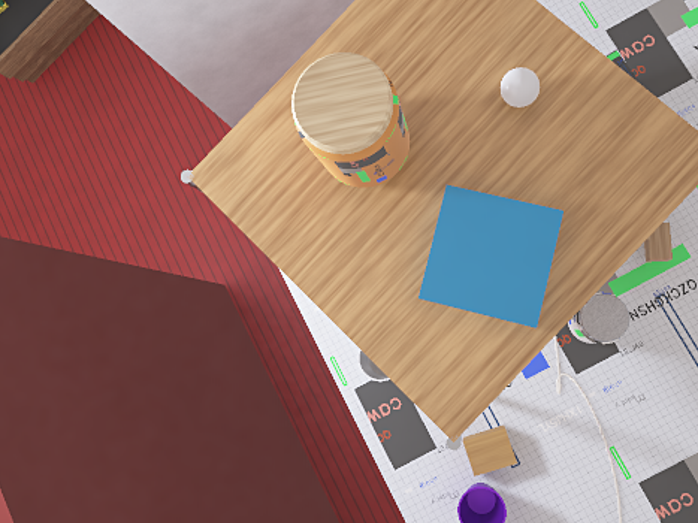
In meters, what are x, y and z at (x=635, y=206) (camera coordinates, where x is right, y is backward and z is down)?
(0.229, -0.543, -0.043)

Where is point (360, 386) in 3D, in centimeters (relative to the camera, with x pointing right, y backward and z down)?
(2.1, -118.2, 21.2)

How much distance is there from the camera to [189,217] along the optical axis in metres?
2.21

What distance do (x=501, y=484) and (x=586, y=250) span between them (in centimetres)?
69.0

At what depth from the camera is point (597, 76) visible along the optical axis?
22.02 inches

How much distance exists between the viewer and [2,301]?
1067mm

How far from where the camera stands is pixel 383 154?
0.51 metres

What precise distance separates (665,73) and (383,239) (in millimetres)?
823

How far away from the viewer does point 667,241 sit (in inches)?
42.95

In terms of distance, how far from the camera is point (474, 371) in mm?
551

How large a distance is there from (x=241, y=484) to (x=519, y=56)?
4.007 feet

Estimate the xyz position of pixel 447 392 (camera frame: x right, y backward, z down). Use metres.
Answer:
(0.079, -0.553, 0.104)

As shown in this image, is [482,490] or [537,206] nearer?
[537,206]

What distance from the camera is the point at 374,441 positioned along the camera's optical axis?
3.833 ft

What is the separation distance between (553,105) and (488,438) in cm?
67.3

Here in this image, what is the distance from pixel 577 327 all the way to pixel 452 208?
56.3 cm

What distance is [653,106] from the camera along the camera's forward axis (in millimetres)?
549

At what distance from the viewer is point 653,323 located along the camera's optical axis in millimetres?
1109

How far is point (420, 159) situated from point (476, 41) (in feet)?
0.37
